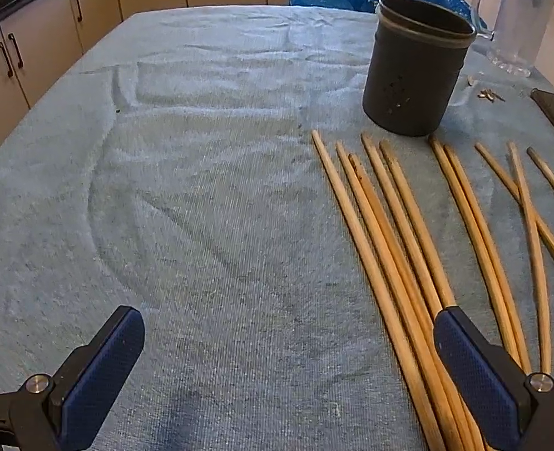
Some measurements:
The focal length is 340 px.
farther item, the point at (x=226, y=339) vs the point at (x=174, y=207) ... point at (x=174, y=207)
viewer distance to the point at (x=395, y=425) (cm) ... 13.4
distance from camera to the point at (x=44, y=381) (cm) ... 6.8
range to the point at (x=173, y=67) (cm) ... 33.7
farther item, the point at (x=339, y=378) vs the point at (x=102, y=15) ... point at (x=102, y=15)
